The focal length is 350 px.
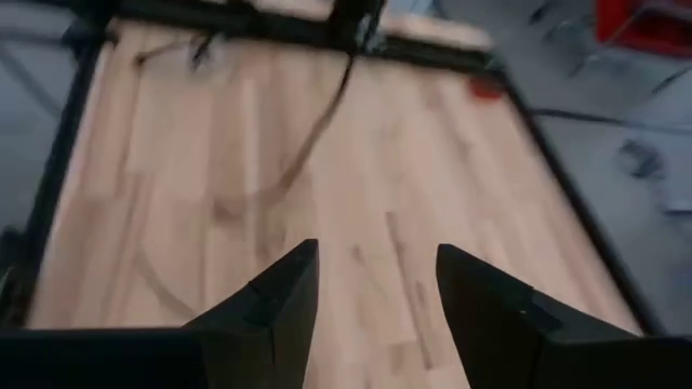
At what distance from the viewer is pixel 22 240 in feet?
1.051

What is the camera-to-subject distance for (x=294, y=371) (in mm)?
77

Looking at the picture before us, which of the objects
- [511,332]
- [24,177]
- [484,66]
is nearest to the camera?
[511,332]

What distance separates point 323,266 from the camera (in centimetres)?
40.4

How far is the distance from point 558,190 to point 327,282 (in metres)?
0.464

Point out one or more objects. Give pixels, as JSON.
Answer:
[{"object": "strand", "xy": [314, 136]}]

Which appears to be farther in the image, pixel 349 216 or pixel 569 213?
pixel 569 213

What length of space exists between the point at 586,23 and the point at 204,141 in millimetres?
3506

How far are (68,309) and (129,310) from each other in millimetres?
48

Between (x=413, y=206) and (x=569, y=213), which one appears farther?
(x=569, y=213)

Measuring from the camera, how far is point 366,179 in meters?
0.493

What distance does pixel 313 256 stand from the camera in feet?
0.305

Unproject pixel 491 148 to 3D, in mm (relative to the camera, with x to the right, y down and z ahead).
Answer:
(255, -85, 619)

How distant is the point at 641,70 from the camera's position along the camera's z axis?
3194 mm

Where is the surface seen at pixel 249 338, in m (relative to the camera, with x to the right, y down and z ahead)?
(-0.014, 0.020, 0.049)

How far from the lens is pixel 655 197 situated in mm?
2172

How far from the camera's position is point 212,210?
39.9 cm

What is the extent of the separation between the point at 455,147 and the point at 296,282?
1.835 ft
